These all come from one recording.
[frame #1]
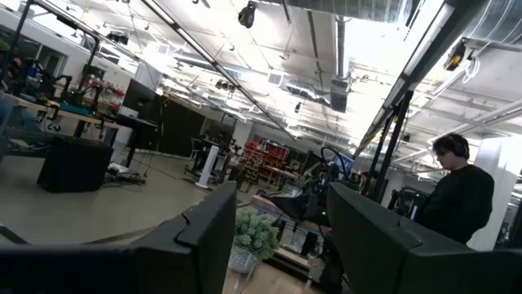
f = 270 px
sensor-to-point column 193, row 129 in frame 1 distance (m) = 4.90
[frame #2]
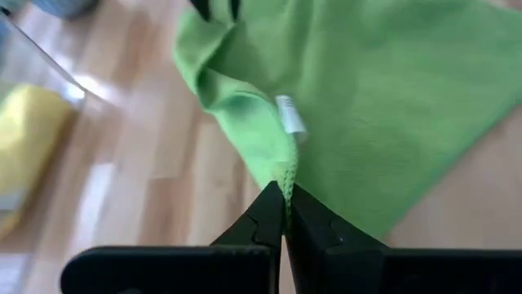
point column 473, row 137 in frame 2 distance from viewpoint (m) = 0.18
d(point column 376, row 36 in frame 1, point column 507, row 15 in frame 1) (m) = 1.16
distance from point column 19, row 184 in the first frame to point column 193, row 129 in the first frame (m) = 2.70
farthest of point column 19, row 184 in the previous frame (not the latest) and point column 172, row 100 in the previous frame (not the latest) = point column 172, row 100 in the previous frame (not the latest)
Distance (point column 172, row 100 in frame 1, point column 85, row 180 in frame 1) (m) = 2.26
